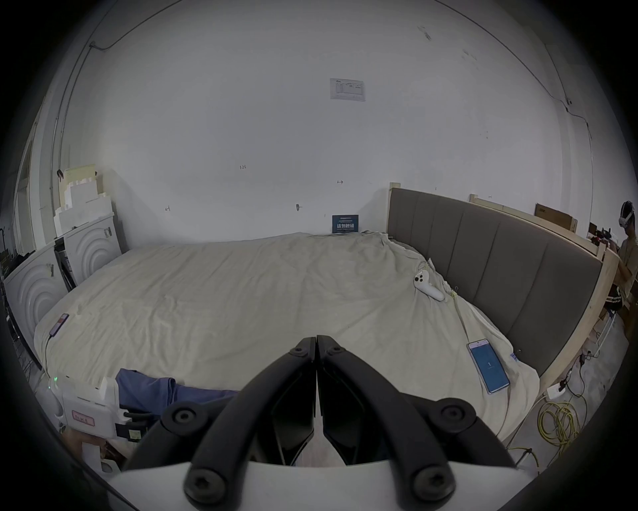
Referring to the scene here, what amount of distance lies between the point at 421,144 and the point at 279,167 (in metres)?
0.984

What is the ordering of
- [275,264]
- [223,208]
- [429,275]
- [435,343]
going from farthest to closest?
[223,208] > [275,264] > [429,275] > [435,343]

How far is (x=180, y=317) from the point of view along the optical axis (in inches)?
17.82

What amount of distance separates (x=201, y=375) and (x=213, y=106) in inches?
54.39

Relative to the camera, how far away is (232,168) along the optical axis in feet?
3.343

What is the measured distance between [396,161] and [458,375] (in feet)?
3.996

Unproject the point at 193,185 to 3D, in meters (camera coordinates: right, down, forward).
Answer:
(-0.842, -0.472, 1.020)

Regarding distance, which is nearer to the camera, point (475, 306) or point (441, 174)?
point (475, 306)

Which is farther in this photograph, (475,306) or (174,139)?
(174,139)

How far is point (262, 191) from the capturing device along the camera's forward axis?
109.9 cm

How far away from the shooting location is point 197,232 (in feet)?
3.751

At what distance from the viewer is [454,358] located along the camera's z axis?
31.8cm

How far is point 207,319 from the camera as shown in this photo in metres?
0.459

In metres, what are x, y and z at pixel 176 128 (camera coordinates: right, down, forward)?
(-0.971, -0.863, 0.836)

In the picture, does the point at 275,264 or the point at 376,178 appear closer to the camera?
the point at 275,264

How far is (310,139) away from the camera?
1002mm

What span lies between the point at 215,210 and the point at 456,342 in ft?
4.506

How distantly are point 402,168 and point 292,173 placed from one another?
2.407ft

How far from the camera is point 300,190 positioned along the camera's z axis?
112.1cm

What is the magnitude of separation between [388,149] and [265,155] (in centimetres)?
77.9

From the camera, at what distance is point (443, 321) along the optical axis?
0.426 meters

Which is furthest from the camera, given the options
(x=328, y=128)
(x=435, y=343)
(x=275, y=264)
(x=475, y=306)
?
(x=328, y=128)

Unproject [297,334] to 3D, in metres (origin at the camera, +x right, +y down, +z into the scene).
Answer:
(-0.053, 0.191, 0.433)
